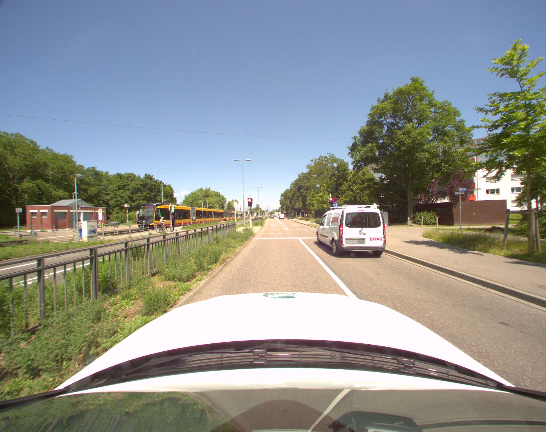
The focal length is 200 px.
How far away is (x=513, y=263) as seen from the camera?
17.3 ft

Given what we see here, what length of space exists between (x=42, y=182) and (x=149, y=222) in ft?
166

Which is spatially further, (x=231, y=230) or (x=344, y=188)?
(x=344, y=188)

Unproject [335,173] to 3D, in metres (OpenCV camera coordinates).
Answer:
(14.31, -10.06, 49.95)

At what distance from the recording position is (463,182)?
29.8 m

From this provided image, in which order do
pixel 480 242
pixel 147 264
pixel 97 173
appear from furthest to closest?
pixel 97 173 → pixel 480 242 → pixel 147 264

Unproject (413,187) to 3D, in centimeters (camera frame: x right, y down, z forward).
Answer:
(1296, -255, 1934)

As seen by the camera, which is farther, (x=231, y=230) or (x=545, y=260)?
(x=231, y=230)

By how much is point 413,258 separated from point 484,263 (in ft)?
5.26

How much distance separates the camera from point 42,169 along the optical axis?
52.3 m

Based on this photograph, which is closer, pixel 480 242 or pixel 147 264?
pixel 147 264

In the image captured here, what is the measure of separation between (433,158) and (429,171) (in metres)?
1.18

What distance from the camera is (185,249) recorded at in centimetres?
734

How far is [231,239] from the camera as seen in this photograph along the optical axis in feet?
35.3

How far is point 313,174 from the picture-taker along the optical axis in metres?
50.9

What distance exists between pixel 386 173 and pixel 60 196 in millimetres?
72665

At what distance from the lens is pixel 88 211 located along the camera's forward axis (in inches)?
1237

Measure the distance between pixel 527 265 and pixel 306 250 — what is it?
6.07m

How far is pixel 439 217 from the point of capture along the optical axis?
19129 mm

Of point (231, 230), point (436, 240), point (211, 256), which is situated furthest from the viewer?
point (231, 230)

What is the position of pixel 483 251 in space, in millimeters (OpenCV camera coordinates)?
(6862, 1193, 6784)

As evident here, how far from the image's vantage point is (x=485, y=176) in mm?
7364

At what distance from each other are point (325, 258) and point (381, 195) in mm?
17995
